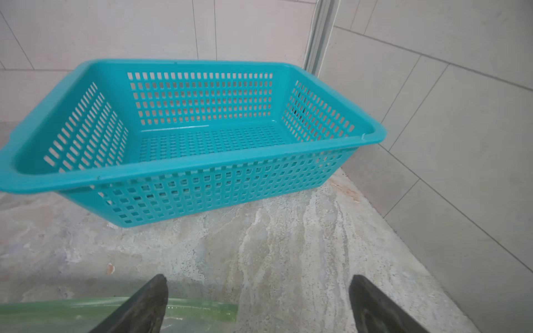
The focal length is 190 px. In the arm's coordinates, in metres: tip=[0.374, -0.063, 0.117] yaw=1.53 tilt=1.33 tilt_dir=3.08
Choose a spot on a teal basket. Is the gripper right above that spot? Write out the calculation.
Teal basket: pixel (201, 161)
Going straight down, the gripper lands: below the image
Gap right in the image ≈ -0.047 m
Gap up in the image ≈ 0.083 m
Image right, in the arm's axes = (cos(yaw), sin(yaw)) = (cos(1.53), sin(1.53)) = (0.041, 0.999)
Image up, in the arm's axes = (-sin(yaw), cos(yaw)) = (-0.999, 0.041)
Move = gap right · image right + gap up · image up = -0.047 · (0.041, 0.999) + 0.083 · (-0.999, 0.041) = (-0.085, -0.044) m
New position = tip + move = (0.374, -0.063) + (-0.085, -0.044) = (0.289, -0.107) m
Distance to move = √((-0.085)² + (-0.044)²) = 0.096 m
Lined up (within 0.02 m)? 0.096 ≥ 0.02, so no
